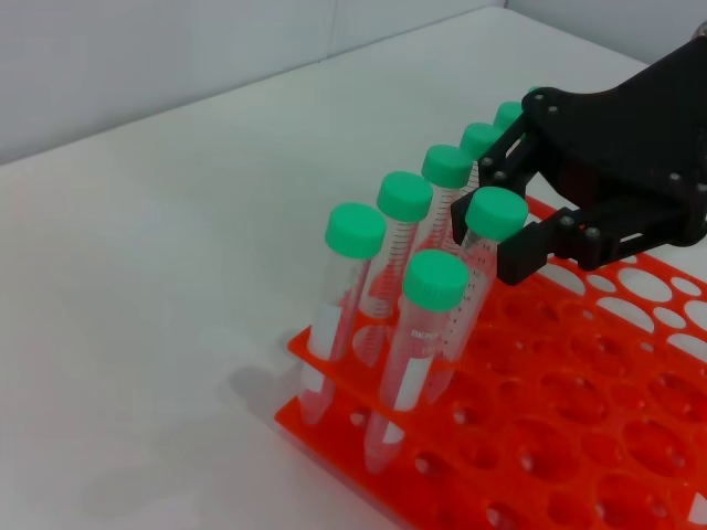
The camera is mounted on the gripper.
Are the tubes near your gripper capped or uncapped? Capped
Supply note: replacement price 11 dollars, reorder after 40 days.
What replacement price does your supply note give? 11 dollars
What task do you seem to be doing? I seem to be picking up or placing a tube in a rack.
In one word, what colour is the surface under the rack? White
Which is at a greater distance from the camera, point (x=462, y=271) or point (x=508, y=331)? Point (x=508, y=331)
